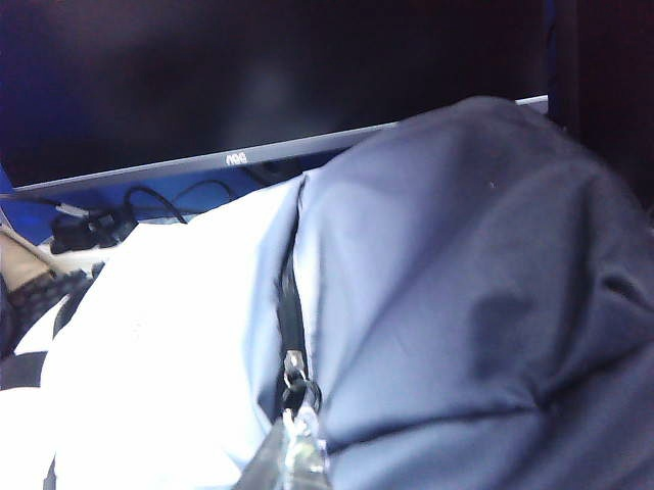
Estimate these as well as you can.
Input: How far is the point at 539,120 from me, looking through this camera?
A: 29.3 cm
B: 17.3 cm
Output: A
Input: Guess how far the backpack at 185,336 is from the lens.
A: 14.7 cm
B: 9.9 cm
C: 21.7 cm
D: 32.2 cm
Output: D
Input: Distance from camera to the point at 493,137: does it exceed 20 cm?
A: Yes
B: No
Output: A
